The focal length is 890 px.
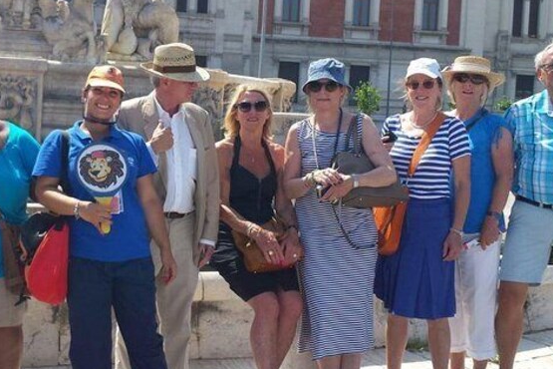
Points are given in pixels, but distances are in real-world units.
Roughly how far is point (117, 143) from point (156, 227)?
20.0 inches

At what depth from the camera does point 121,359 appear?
523 cm

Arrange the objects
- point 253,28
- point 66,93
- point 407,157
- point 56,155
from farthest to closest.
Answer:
point 253,28 → point 66,93 → point 407,157 → point 56,155

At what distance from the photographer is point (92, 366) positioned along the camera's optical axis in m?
4.64

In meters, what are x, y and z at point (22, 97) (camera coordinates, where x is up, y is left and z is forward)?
(1.18, 3.43, 11.77)

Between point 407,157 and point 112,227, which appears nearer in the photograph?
point 112,227

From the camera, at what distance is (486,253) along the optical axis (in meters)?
5.75

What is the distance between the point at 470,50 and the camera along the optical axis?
49502 millimetres

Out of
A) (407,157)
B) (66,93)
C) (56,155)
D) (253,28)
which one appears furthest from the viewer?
(253,28)

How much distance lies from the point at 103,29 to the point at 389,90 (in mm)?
31595

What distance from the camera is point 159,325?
5454 millimetres

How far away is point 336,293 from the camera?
5.27 meters

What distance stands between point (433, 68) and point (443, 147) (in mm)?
492

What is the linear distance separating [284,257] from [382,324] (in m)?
2.11

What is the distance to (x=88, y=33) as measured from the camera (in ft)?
43.0

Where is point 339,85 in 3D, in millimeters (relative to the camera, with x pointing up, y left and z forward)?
(585, -369, 5247)

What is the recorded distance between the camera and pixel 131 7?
13663 millimetres

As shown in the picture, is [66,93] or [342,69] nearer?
[342,69]

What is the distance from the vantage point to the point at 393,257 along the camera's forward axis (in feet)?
18.3

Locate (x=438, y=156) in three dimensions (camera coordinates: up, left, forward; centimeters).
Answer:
(17, -98, 542)

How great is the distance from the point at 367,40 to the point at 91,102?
44247 millimetres

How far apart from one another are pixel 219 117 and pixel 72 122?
2.37 meters

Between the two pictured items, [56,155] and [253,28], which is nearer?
[56,155]
